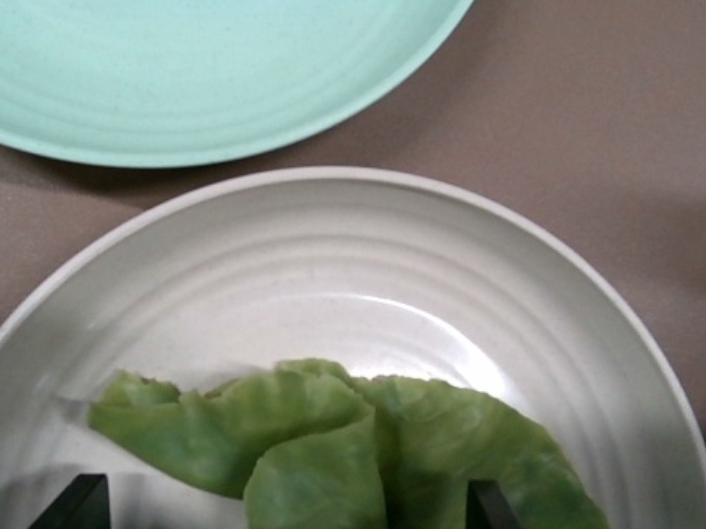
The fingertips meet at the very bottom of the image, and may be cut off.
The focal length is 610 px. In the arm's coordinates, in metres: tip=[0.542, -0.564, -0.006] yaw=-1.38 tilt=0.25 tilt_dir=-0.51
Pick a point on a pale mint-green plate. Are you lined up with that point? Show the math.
Pale mint-green plate: at (165, 24)
Spot straight below the gripper: (289, 508)
Gap right in the picture: about -0.033 m
Gap up in the picture: about 0.132 m
Picture right, in the arm's axes = (cos(yaw), sin(yaw)) = (cos(-1.38), sin(-1.38)) = (0.190, -0.982)
Picture up, in the arm's axes = (-sin(yaw), cos(yaw)) = (0.982, 0.190)
Move = gap right * picture right + gap up * picture up = -0.033 * (0.190, -0.982) + 0.132 * (0.982, 0.190) = (0.123, 0.057) m
Target = tip + move = (0.542, -0.564) + (0.123, 0.057) = (0.665, -0.507) m
Distance to move = sqrt(0.123^2 + 0.057^2) = 0.136 m
Lined up (within 0.02 m)? 0.136 >= 0.02, so no
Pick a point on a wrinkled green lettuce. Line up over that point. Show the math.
Wrinkled green lettuce: at (363, 482)
Spot straight below the gripper: (289, 508)
Gap right in the picture: about 0.015 m
Gap up in the picture: about 0.011 m
Picture right, in the arm's axes = (cos(yaw), sin(yaw)) = (cos(-1.38), sin(-1.38)) = (0.190, -0.982)
Picture up, in the arm's axes = (-sin(yaw), cos(yaw)) = (0.982, 0.190)
Move = gap right * picture right + gap up * picture up = 0.015 * (0.190, -0.982) + 0.011 * (0.982, 0.190) = (0.014, -0.013) m
Target = tip + move = (0.542, -0.564) + (0.014, -0.013) = (0.556, -0.577) m
Distance to move = sqrt(0.014^2 + (-0.013)^2) = 0.019 m
Lined up before the move (within 0.02 m)? 0.019 < 0.02, so yes
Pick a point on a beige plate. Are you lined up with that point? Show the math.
Beige plate: at (338, 249)
Spot straight below the gripper: (289, 508)
Gap right in the picture: about 0.013 m
Gap up in the picture: about 0.069 m
Picture right, in the arm's axes = (cos(yaw), sin(yaw)) = (cos(-1.38), sin(-1.38)) = (0.190, -0.982)
Picture up, in the arm's axes = (-sin(yaw), cos(yaw)) = (0.982, 0.190)
Move = gap right * picture right + gap up * picture up = 0.013 * (0.190, -0.982) + 0.069 * (0.982, 0.190) = (0.070, 0.000) m
Target = tip + move = (0.542, -0.564) + (0.070, 0.000) = (0.612, -0.564) m
Distance to move = sqrt(0.070^2 + 0.000^2) = 0.070 m
Lined up (within 0.02 m)? 0.070 >= 0.02, so no
